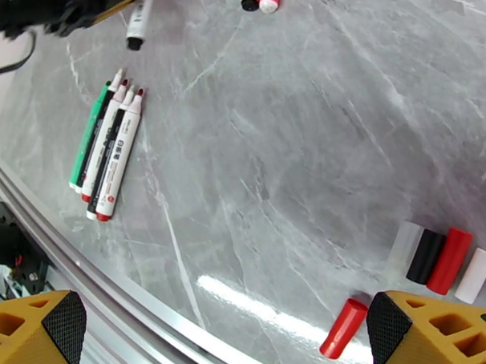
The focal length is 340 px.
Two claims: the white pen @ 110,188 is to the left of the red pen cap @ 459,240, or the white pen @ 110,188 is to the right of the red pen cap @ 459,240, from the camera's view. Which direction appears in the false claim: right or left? right
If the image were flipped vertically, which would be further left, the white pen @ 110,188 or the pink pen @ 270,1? the white pen
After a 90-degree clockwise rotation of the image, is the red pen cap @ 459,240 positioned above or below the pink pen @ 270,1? below
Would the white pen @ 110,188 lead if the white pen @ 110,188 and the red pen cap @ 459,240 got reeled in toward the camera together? no
